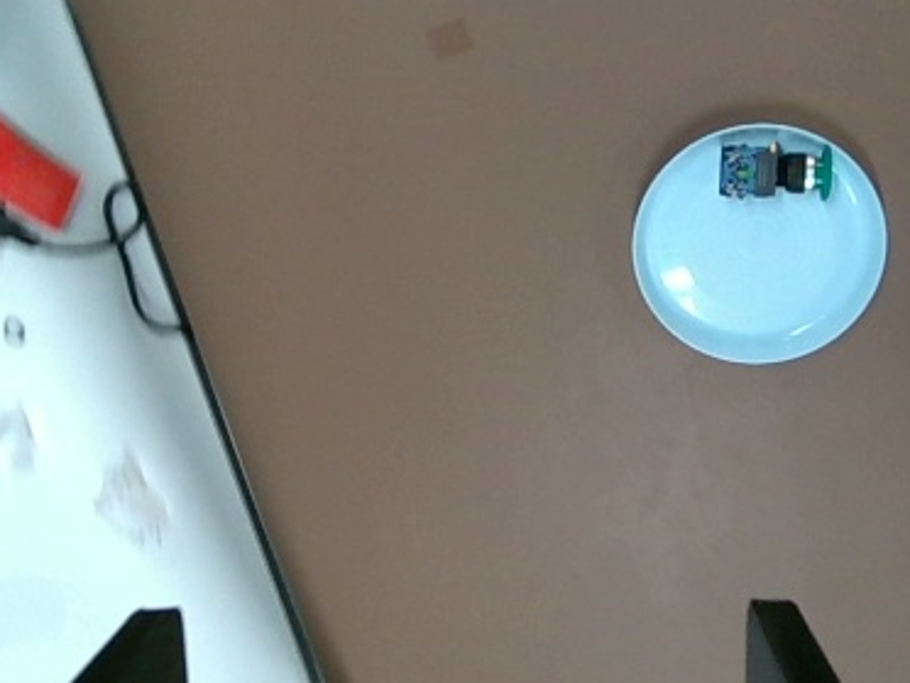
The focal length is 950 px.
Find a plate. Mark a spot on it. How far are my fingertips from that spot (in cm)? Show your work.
Where the fingertips would meet: pixel (471, 621), depth ~ 16.4 cm
Plate: pixel (754, 282), depth ~ 71.9 cm
Ahead = object depth - fingertip depth = 71.9 - 16.4 = 55.5 cm
Right of the fingertips ~ 18.0 cm
Down from the fingertips ~ -4.7 cm
Straight-line distance = sqrt(ahead**2 + right**2 + down**2) = sqrt(55.5**2 + 18.0**2 + (-4.7)**2) = 58.5 cm
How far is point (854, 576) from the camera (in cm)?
78.5
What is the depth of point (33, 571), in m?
0.906
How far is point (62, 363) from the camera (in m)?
0.828
